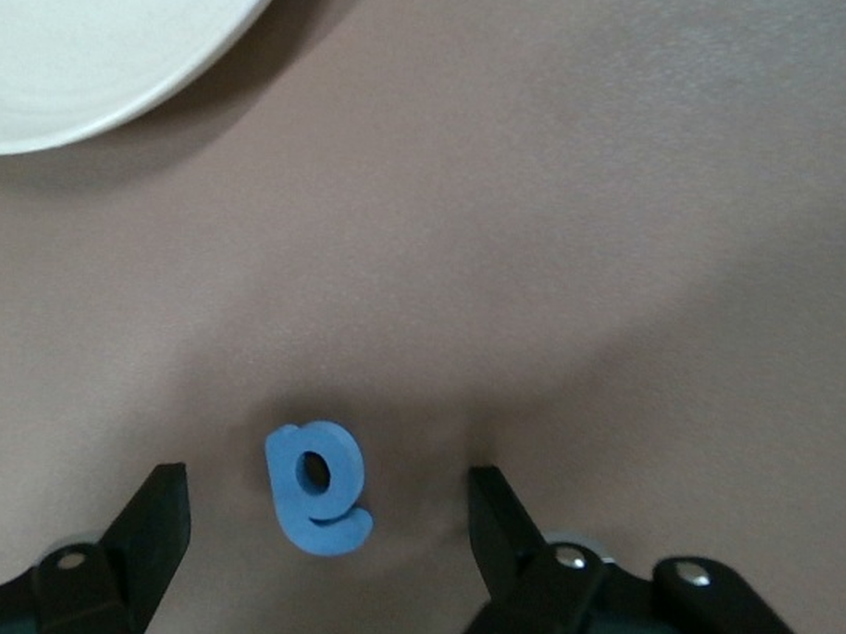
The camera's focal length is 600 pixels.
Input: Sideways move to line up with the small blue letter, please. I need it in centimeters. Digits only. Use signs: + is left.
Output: 0.1
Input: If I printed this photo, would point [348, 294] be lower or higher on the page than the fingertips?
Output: higher
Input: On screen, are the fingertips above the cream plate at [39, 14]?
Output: no
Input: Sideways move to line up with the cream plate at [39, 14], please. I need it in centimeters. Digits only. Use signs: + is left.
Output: 8.6
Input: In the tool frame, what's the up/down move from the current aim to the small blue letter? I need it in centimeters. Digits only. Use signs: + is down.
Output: 0.3
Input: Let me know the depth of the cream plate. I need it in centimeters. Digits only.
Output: 17.5
